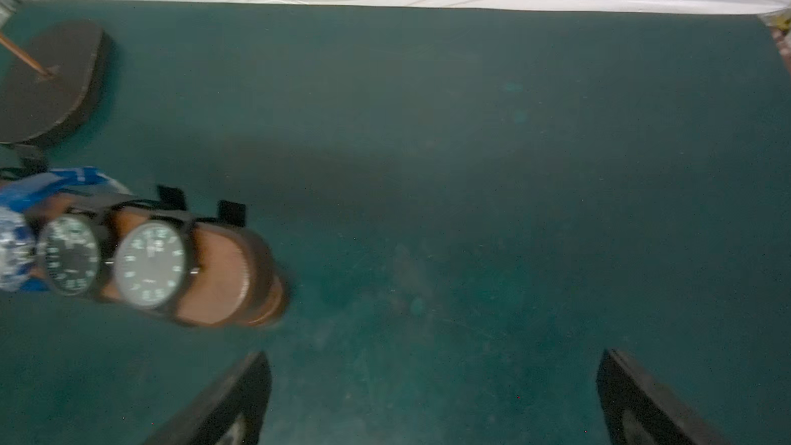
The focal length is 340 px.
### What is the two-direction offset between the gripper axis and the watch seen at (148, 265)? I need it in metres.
You'd move 0.141 m to the left and 0.024 m down.

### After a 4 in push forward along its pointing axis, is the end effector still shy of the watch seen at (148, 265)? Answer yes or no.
no

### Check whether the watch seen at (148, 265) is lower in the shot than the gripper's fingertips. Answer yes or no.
No.

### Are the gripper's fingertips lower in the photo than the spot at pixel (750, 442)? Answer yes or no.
No.

